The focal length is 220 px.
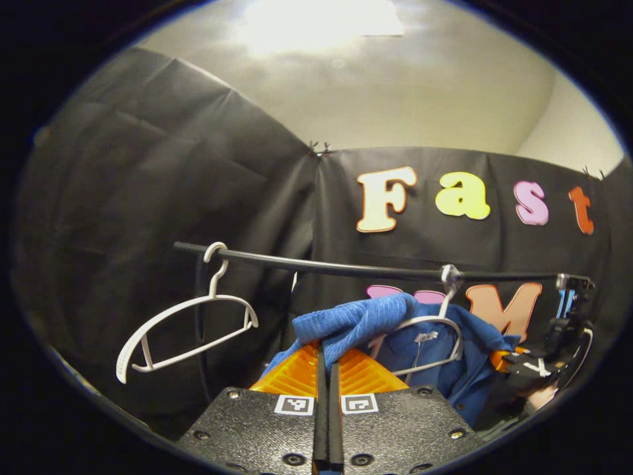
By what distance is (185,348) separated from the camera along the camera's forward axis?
45.3 cm

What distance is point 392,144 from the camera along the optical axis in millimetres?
1009

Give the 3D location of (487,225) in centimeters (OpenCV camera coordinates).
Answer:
(65.9, -5.8, 61.9)

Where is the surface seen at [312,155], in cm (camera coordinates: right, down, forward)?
(-2.9, -54.3, 114.6)

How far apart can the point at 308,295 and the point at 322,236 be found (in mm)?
325

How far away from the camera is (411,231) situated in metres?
0.79

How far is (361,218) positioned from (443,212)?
0.37 m

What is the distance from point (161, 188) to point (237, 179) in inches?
11.23

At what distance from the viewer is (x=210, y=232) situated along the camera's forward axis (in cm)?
57.5

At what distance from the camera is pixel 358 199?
3.224ft

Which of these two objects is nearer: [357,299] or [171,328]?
[171,328]

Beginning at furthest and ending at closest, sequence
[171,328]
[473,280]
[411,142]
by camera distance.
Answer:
[411,142] > [171,328] > [473,280]

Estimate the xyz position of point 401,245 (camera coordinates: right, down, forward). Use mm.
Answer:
(339, 36, 789)

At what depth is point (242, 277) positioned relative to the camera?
683mm

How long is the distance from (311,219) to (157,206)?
74.6 centimetres

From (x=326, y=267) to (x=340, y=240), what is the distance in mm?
687

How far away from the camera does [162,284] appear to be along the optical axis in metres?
0.42

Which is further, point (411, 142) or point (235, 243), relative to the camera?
point (411, 142)

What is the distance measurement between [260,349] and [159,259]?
0.62 meters

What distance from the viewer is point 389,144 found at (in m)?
1.02

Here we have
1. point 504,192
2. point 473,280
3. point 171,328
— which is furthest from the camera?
point 504,192

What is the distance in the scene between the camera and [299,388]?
7.3 centimetres

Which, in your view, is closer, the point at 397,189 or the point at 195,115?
the point at 195,115
